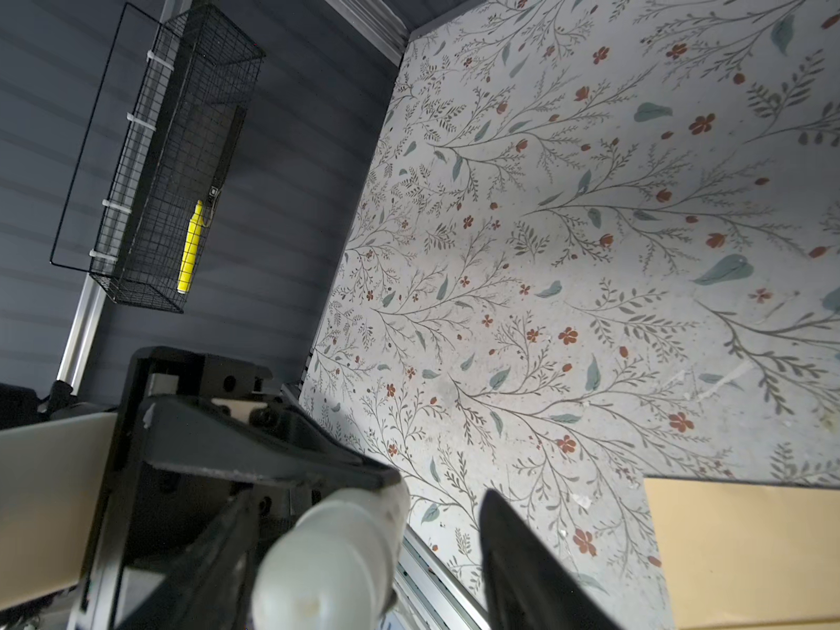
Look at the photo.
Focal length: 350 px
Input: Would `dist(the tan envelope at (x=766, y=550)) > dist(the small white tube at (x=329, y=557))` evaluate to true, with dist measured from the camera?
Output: Yes
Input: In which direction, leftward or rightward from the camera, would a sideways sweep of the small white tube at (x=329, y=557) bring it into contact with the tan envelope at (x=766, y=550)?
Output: Rightward
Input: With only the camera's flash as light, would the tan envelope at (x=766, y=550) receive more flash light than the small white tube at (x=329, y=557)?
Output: No
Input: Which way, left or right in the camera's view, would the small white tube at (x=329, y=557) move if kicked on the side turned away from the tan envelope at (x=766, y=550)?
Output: Right
